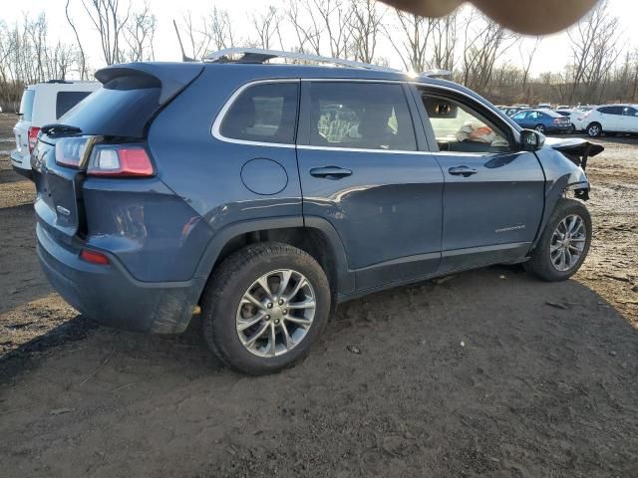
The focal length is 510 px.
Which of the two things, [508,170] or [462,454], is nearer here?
[462,454]

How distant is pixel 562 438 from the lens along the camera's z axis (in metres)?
2.49

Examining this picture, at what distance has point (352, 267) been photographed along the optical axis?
3.31 metres

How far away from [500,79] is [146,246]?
54511 mm

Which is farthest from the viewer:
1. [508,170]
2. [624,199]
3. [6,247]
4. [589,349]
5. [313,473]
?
[624,199]

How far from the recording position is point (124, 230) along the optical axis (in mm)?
2584

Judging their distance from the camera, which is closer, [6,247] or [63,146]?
[63,146]

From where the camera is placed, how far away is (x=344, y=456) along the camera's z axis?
2.36m

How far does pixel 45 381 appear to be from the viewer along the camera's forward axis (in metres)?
2.97

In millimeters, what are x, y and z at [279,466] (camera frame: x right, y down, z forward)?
(-177, 1024, 2307)

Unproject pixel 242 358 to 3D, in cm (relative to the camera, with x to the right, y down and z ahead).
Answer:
(-44, 69, 293)

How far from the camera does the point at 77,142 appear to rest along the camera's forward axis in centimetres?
271

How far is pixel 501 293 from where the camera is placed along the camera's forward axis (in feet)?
14.4

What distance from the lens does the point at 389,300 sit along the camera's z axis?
4.22 m

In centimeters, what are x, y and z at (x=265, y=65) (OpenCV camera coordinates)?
(-32, -104, 307)

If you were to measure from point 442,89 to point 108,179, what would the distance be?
2.47 m

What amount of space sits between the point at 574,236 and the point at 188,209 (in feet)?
11.9

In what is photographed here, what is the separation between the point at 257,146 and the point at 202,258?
695 millimetres

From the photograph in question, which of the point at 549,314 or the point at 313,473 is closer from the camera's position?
the point at 313,473

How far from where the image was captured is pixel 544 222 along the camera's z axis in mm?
4418

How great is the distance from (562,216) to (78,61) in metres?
68.6

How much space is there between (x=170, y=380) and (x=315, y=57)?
222cm

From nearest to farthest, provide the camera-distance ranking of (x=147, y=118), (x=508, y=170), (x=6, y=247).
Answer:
(x=147, y=118) < (x=508, y=170) < (x=6, y=247)
